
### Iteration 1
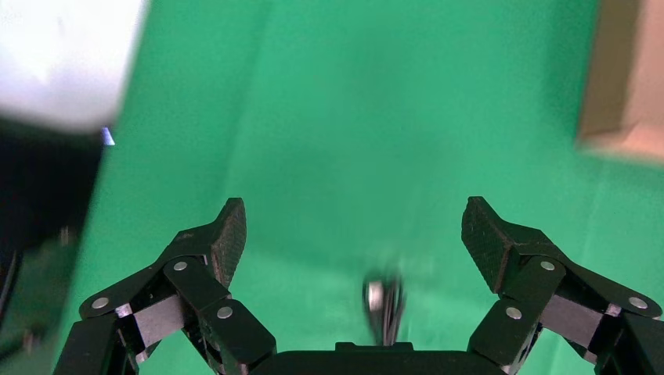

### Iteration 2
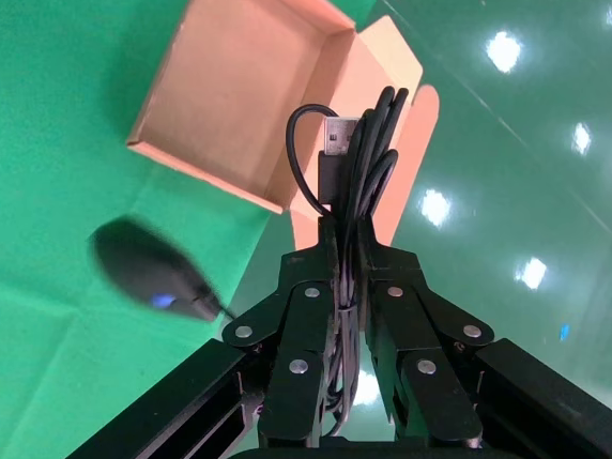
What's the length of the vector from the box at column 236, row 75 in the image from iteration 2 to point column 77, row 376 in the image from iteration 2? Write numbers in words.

Thirty-five centimetres.

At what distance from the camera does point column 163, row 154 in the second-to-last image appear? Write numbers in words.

Twenty-seven centimetres.

